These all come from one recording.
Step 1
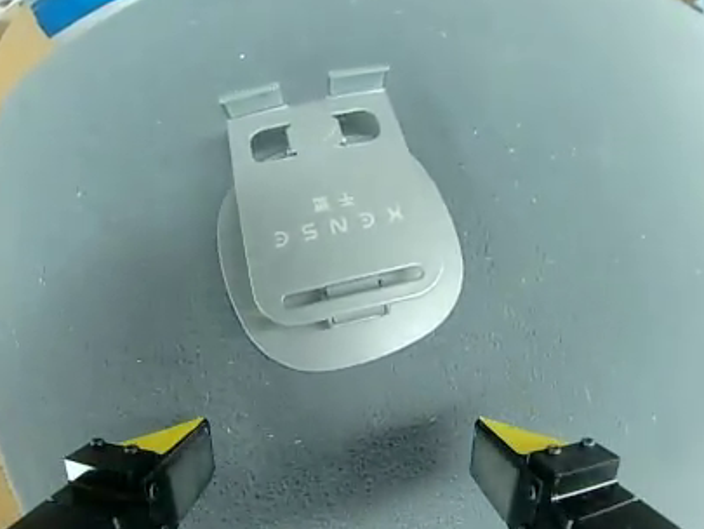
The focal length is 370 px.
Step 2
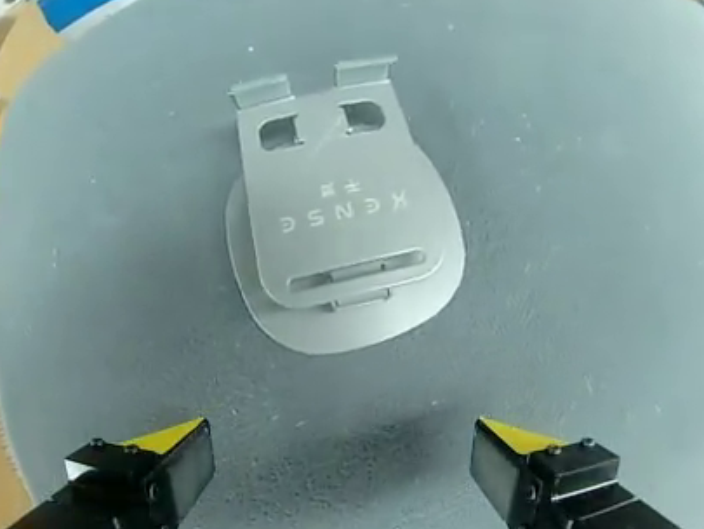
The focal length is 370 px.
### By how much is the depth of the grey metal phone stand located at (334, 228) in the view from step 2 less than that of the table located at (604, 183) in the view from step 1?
2.5cm

